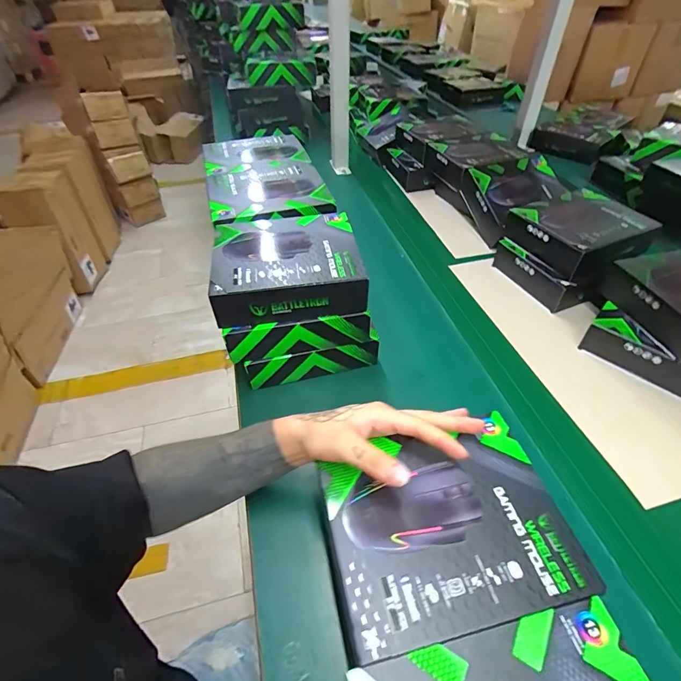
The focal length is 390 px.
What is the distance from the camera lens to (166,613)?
969mm

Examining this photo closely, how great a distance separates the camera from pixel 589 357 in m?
0.584

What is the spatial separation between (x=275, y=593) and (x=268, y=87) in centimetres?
115.2

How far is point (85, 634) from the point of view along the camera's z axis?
0.246 meters

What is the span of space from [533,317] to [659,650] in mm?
443

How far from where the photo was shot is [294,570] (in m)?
0.386

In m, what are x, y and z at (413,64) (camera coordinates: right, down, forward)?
(0.339, -1.277, 1.810)

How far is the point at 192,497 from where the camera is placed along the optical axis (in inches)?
15.45

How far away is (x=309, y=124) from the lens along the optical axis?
1.126m

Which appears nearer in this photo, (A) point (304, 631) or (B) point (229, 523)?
(A) point (304, 631)

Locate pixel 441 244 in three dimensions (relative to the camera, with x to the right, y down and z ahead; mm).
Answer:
(211, -200, 816)

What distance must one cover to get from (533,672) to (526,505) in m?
0.108

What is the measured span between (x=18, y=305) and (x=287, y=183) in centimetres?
119.7

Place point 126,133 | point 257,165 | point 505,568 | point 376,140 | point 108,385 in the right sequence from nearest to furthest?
1. point 505,568
2. point 257,165
3. point 376,140
4. point 108,385
5. point 126,133

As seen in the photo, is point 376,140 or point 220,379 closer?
point 376,140

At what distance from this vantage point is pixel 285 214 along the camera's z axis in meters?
0.557

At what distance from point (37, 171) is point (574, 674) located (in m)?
1.980

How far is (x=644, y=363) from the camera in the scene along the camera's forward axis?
0.533 m

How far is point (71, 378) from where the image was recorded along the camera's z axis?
1439mm

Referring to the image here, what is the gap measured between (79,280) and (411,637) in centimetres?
180.0

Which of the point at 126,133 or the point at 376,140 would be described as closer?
the point at 376,140

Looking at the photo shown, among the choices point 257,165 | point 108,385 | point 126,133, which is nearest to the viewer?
point 257,165

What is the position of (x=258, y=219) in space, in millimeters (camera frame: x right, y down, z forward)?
(-114, -168, 543)
